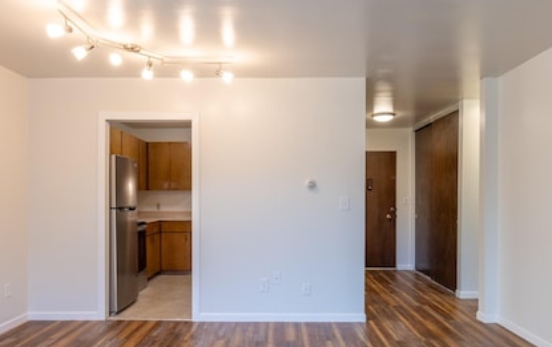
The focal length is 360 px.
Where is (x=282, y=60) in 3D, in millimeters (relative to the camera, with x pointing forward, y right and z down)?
(3292, 59, -1002)

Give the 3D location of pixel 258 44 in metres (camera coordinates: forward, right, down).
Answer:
(2.94, -0.14, -1.02)

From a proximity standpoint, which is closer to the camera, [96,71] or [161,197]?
[96,71]

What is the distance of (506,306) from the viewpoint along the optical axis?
3.50 m

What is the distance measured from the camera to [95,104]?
3841 millimetres

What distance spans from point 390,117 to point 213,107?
2.80 meters

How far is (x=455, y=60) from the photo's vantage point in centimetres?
326

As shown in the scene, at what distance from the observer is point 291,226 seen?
147 inches

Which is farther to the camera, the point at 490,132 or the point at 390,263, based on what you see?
the point at 390,263

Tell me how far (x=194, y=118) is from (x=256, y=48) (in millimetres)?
1122

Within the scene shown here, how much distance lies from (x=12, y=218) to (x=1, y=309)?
0.87 metres

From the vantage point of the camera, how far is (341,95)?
379 cm

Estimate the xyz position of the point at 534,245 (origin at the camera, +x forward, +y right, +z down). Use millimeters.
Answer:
(3157, 2316, 653)

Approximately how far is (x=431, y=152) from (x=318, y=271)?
308 cm

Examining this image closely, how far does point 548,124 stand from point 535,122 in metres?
0.17

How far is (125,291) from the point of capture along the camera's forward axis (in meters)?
4.06

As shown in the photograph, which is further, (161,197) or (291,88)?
(161,197)

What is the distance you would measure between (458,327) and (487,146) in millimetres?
1880

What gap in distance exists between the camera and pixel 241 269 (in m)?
3.70

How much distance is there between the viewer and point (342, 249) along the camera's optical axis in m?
3.70

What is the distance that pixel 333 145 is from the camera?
3.78 m
